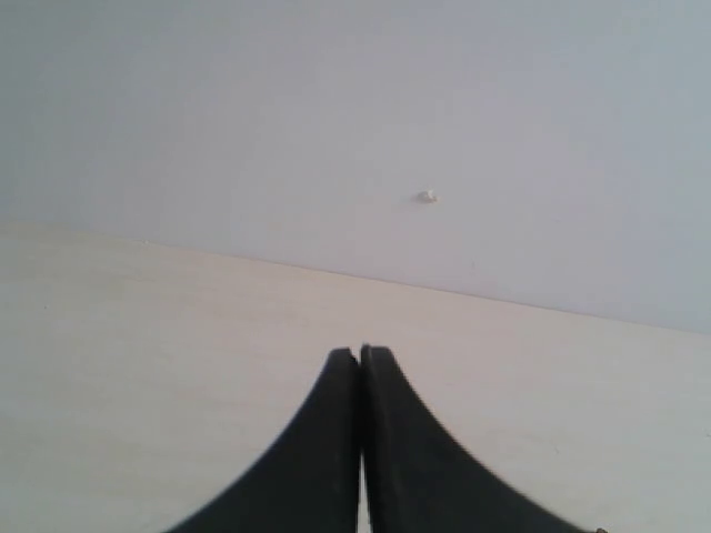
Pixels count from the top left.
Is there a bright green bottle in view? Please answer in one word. No
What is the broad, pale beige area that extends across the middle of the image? It is a flat, pale beige surface, such as a tabletop or floor.
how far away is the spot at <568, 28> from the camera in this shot ~25.1 inches
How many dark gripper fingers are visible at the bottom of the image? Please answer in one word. Two
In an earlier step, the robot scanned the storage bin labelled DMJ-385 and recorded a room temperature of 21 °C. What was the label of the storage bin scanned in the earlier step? The label was DMJ-385.
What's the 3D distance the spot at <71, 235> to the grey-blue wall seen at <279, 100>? ~12.6 inches
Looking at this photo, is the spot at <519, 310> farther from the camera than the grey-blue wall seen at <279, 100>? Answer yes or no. Yes
